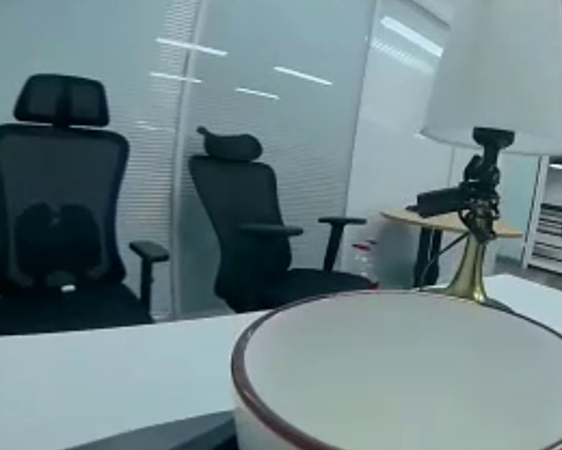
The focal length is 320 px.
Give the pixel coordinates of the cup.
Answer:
(420, 433)

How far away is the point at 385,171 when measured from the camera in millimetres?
2315

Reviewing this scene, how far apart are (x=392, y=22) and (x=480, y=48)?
2366mm

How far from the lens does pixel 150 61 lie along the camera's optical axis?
1.666 m

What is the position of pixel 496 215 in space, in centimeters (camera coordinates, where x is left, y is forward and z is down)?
(-22.1, 29.1, -1.3)

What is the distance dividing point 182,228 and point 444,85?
175.1cm

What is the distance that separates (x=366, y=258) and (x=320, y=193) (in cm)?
54.3

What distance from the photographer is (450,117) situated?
0.256m

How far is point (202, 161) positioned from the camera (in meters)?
1.487

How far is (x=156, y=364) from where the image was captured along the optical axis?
10.36 inches

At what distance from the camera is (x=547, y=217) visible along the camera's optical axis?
381.5 cm

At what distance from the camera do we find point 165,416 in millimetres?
205

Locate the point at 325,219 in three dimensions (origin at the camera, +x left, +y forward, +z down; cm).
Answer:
(-21.2, 161.2, -2.8)

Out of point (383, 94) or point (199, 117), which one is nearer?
point (199, 117)

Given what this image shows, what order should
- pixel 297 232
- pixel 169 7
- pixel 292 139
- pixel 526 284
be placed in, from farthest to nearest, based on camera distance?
pixel 292 139 → pixel 169 7 → pixel 297 232 → pixel 526 284

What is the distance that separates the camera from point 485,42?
0.232m

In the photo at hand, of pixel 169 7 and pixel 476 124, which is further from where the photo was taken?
pixel 169 7

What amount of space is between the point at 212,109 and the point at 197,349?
1.721 metres
